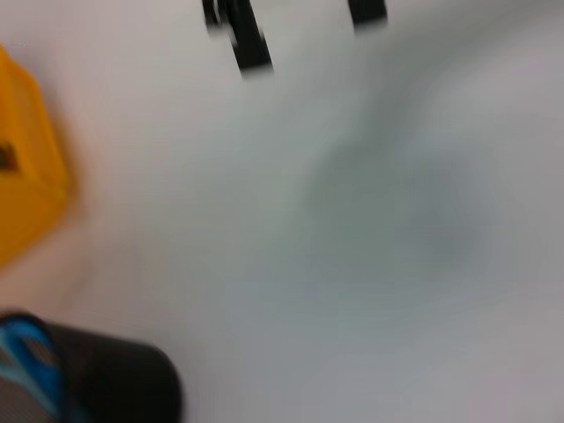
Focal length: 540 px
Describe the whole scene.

A blurry, pale surface fills most of the view, with a soft shadow on it. Part of a yellow-orange object shows at the left edge, and something blue sits in a dark container below it. Black gripper tips reach in from the top.

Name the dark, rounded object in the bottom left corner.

A black cup-like container

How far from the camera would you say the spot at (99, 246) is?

Approx. 39.2 cm.

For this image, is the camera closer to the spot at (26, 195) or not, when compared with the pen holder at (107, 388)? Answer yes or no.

No.

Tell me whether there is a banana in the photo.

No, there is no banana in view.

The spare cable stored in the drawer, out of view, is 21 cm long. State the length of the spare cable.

The spare cable is 21 cm long.

